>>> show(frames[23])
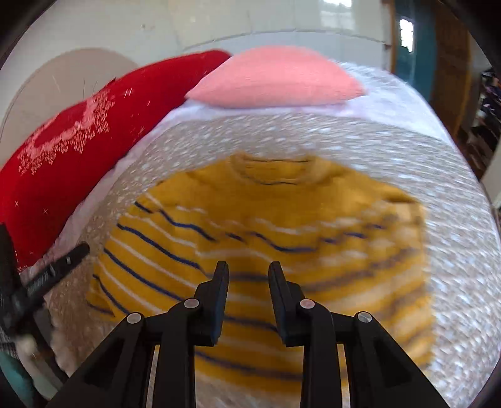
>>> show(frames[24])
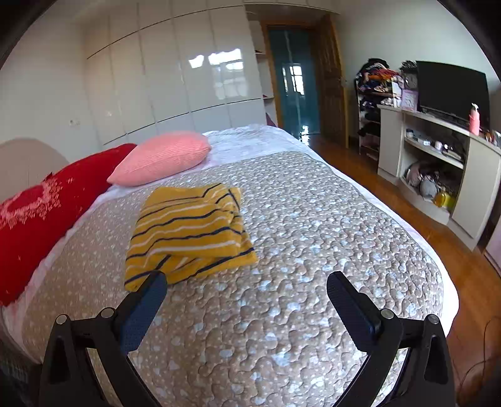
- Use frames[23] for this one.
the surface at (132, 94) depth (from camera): 43.8 centimeters
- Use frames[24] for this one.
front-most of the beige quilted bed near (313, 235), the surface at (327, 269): the surface at (327, 269)
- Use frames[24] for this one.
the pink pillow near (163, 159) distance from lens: 64.4 centimeters
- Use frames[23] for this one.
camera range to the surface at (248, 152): 34.5 centimeters
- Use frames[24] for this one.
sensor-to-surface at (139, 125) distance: 188.3 centimeters
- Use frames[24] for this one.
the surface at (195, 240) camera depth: 25.9 centimeters
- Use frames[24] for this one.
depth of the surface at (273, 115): 262.3 centimeters
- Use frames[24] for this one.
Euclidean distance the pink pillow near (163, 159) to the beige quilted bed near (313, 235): 58.9 centimeters
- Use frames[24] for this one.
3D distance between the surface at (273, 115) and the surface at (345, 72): 129.4 centimeters
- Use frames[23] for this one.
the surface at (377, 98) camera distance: 45.2 centimeters
